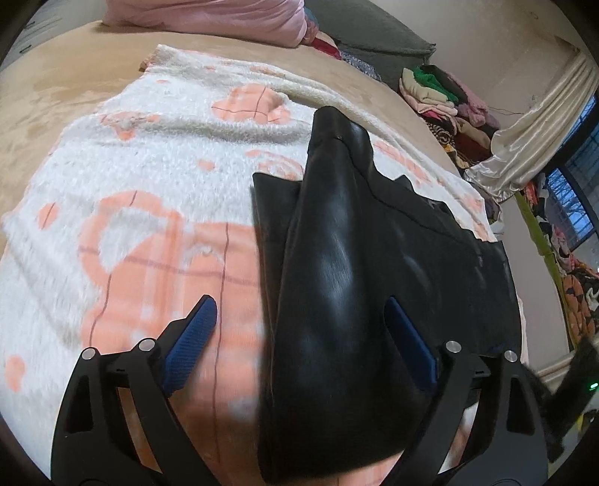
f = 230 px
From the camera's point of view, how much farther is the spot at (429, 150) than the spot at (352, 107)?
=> 293mm
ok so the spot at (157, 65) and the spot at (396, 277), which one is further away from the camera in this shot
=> the spot at (157, 65)
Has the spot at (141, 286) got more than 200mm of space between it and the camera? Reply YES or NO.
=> NO
